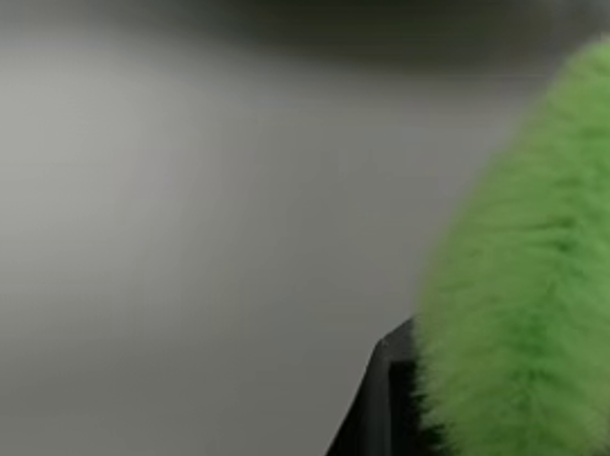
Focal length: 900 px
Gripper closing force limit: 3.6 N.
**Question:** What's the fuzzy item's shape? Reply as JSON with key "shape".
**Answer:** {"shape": "rounded, tapering toward the top"}

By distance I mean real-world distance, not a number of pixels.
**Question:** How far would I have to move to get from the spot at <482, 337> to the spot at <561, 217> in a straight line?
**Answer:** roughly 0.4 in

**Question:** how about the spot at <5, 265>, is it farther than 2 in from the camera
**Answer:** yes

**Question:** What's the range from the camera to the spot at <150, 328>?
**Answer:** roughly 4.6 in

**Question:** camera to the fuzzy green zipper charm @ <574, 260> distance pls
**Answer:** roughly 2.6 in

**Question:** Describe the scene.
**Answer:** A fuzzy, bright green object fills much of the right side, cut off by the edge of the photo. A black angular part sits beside it near the bottom. Behind them is a blurry grey surface with a darker area along the top.

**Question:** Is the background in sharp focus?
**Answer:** No, it's very blurry.

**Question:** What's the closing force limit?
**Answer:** 3.6 N

